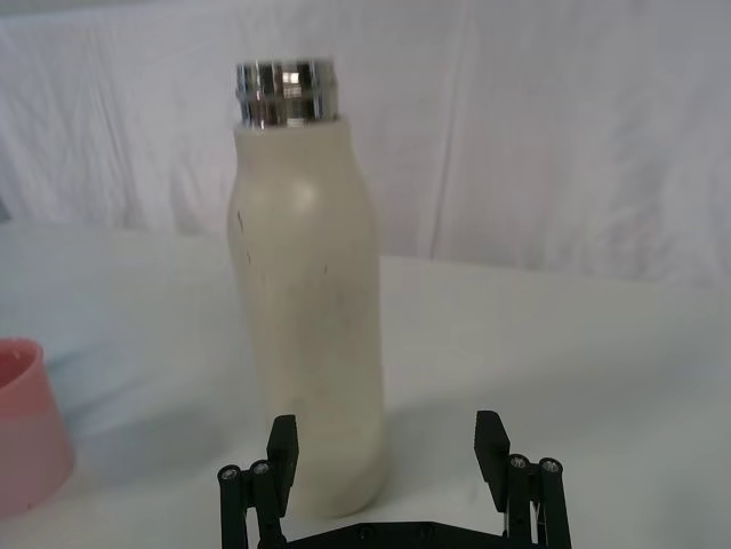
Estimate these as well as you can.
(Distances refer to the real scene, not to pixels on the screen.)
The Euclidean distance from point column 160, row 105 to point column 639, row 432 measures 0.70m.
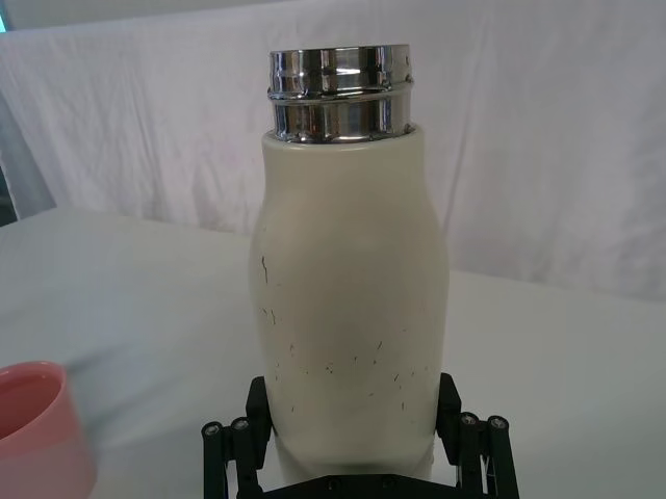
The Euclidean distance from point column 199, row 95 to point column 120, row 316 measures 0.36m.
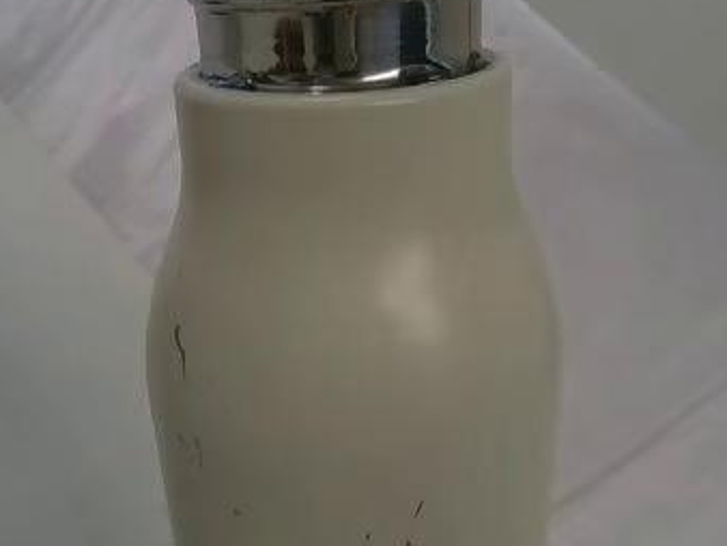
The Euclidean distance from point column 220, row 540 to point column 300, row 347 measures 0.04m.
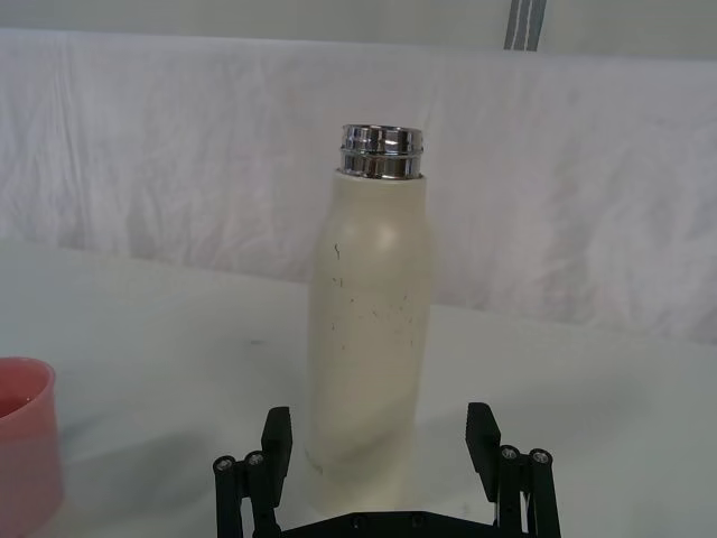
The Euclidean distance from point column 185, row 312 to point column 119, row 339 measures 0.08m.
